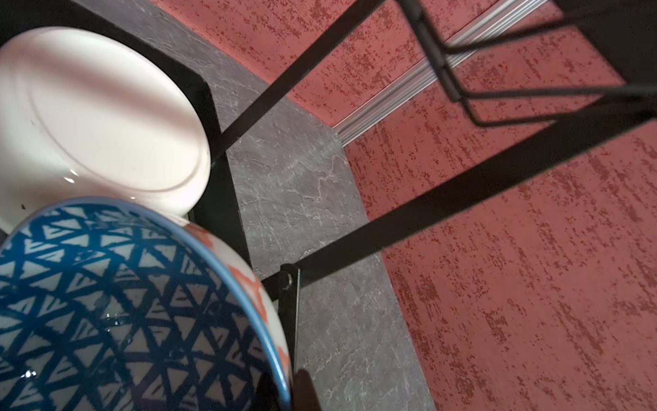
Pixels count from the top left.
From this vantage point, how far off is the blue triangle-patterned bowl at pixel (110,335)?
Around 123mm.
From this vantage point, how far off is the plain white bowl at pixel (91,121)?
Around 121mm.
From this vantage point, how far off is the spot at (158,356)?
Around 128mm.
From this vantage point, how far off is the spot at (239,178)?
Around 318mm.
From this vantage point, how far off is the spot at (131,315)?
Around 126mm.
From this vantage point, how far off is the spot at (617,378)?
Around 432mm.
